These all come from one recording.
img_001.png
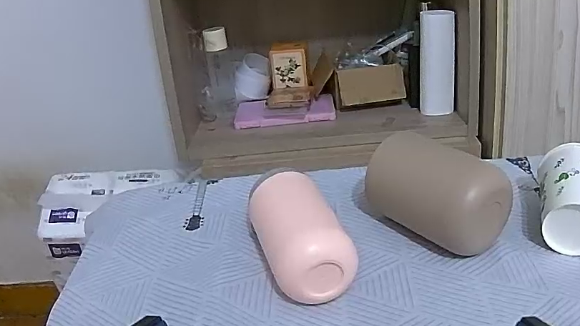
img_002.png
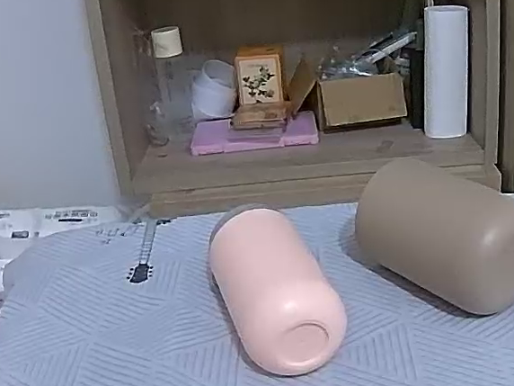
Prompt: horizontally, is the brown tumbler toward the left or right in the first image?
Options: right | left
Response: right

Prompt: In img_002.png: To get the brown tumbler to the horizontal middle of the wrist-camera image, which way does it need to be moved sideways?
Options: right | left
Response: left

